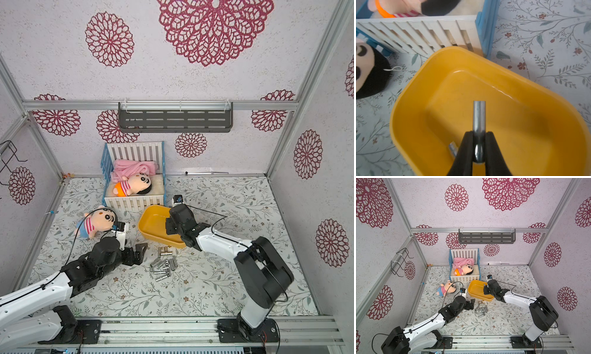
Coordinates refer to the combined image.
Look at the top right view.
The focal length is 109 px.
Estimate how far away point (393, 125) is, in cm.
16.2
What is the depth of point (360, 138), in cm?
23.9
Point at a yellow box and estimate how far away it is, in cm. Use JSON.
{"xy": [432, 99], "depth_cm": 22.9}
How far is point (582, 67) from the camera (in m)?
0.199
